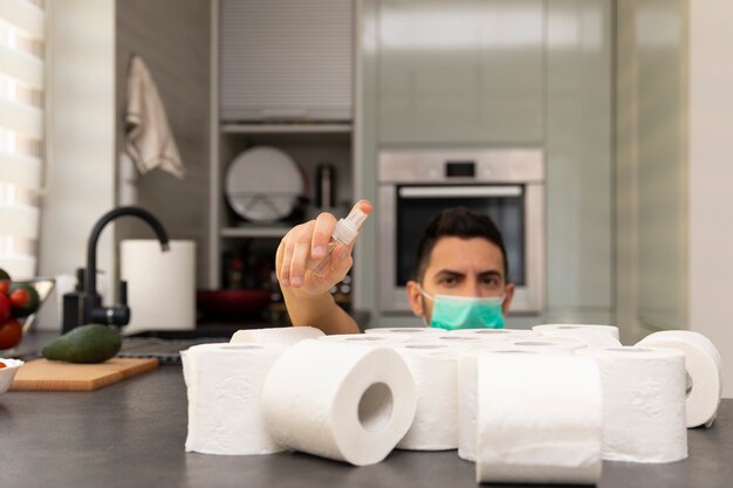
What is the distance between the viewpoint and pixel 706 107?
7.84 feet

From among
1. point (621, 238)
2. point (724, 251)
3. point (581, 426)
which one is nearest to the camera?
point (581, 426)

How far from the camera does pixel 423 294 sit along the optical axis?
6.29 ft

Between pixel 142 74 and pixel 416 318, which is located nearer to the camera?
pixel 142 74

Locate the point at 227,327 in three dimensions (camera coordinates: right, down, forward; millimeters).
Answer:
(-422, 253, 2672)

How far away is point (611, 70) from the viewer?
335cm

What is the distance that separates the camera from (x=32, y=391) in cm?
129

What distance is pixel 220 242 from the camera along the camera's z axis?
3596mm

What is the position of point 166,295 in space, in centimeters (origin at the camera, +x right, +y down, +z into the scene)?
(-57, 15, 251)

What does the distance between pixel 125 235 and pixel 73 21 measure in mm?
648

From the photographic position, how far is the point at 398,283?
11.1 ft

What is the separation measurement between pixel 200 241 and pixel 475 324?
6.20 feet

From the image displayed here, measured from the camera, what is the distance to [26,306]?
1.58 m

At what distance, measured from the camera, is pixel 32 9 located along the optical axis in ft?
8.27

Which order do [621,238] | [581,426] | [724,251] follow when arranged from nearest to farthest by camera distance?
1. [581,426]
2. [724,251]
3. [621,238]

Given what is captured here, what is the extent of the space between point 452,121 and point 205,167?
996mm

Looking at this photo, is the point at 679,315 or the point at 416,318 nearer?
the point at 679,315

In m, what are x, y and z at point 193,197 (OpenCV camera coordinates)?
(-0.66, -0.18, 3.34)

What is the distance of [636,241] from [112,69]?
1.83m

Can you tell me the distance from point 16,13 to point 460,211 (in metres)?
1.36

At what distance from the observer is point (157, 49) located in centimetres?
295

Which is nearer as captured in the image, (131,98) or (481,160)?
(131,98)

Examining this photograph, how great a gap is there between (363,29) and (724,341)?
1.81 m
